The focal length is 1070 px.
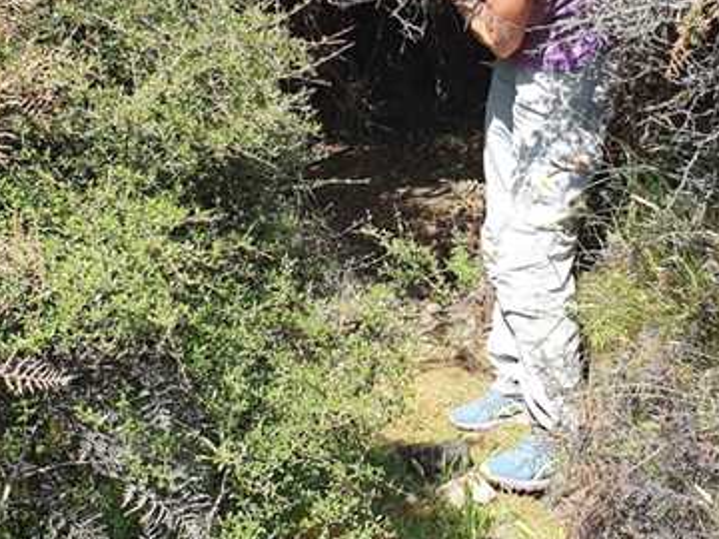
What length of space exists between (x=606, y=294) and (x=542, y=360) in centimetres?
44

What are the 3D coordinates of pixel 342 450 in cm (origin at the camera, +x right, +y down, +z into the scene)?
(-4, 47, 291)

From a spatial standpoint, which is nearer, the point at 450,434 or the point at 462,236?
the point at 450,434

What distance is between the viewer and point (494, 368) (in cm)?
443

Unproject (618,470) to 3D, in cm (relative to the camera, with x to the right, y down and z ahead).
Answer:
(77, 59, 320)

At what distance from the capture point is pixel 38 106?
2679mm

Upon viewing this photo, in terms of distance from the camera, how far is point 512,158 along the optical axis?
369 centimetres

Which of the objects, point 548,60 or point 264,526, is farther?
point 548,60

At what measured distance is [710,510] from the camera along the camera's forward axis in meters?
3.04

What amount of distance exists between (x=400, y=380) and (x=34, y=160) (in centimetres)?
114

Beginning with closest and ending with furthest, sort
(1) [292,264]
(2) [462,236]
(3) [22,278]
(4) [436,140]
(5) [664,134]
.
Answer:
(3) [22,278], (1) [292,264], (5) [664,134], (2) [462,236], (4) [436,140]

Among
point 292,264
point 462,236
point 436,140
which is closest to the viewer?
point 292,264

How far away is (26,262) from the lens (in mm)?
2435

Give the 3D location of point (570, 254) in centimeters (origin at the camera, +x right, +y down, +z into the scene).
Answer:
(74, -5, 371)

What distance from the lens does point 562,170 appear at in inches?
138

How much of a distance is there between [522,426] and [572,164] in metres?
1.18

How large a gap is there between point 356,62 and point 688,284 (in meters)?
2.92

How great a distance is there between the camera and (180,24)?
3036 mm

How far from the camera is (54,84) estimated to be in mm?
2644

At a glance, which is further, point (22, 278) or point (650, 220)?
point (650, 220)

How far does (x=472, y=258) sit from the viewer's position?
4996 millimetres

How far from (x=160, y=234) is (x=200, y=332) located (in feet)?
0.85

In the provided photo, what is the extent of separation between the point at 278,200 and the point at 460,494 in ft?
4.41
